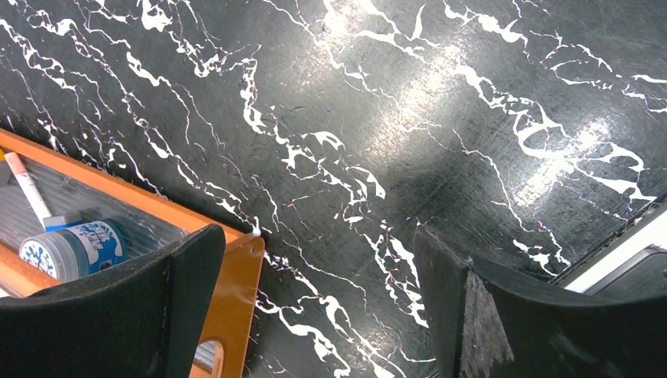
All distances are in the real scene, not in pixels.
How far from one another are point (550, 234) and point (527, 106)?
8.8 centimetres

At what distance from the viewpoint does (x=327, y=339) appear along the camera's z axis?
32.0 cm

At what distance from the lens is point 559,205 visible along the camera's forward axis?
0.746 ft

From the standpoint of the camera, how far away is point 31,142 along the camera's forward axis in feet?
1.355

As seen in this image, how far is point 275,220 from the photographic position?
31.8cm

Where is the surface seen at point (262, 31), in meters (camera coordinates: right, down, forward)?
(-0.061, -0.137, 0.288)

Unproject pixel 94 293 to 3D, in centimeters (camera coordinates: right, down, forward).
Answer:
(-5.2, 2.2, 7.4)

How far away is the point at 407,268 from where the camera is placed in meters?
0.277

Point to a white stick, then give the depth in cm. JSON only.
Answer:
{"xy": [27, 190], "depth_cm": 43.8}

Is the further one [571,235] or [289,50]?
[289,50]

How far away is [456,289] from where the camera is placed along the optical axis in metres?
0.099

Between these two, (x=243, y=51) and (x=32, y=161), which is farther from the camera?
(x=32, y=161)

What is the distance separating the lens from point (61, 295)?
0.074 metres

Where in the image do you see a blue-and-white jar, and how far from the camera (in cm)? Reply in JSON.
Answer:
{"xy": [74, 248], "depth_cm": 34.5}

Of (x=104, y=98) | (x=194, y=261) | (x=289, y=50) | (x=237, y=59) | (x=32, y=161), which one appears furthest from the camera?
(x=32, y=161)

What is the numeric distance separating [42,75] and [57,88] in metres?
0.031

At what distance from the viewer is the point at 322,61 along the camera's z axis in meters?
0.273

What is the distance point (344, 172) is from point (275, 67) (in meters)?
0.107

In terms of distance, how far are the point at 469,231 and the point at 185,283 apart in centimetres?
20.7
